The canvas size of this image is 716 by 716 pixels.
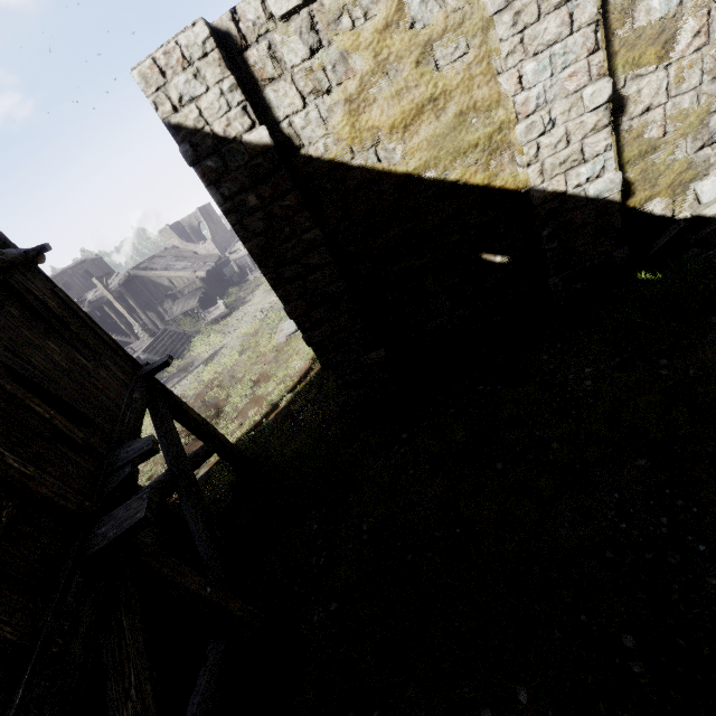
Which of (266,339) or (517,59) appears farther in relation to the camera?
(266,339)

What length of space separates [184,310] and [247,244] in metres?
26.1

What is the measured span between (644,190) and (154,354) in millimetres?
23911

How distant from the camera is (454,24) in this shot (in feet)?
16.3

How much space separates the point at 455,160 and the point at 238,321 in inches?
779

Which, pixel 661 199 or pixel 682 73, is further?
pixel 661 199

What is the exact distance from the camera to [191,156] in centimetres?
556

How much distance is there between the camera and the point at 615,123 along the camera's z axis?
5641 millimetres

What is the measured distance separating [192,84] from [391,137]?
9.71 ft

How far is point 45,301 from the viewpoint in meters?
5.71

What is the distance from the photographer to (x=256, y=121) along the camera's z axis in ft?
17.6

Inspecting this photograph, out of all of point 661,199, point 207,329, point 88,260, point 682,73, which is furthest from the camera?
point 88,260

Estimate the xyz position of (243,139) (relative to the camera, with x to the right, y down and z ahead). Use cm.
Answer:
(-175, -334, 546)

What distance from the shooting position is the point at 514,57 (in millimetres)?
4934

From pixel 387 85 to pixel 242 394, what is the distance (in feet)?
42.5

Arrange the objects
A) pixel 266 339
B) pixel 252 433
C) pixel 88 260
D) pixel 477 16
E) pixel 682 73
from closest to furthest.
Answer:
pixel 477 16
pixel 682 73
pixel 252 433
pixel 266 339
pixel 88 260

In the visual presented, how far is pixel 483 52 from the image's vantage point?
512cm

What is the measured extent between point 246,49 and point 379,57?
6.27ft

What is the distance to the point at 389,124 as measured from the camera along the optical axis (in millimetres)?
5574

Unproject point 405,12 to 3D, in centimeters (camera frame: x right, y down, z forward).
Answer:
(65, -472, 490)

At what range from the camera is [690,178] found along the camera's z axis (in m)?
6.04

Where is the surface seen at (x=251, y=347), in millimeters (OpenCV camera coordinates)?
(-5451, -542, 18266)
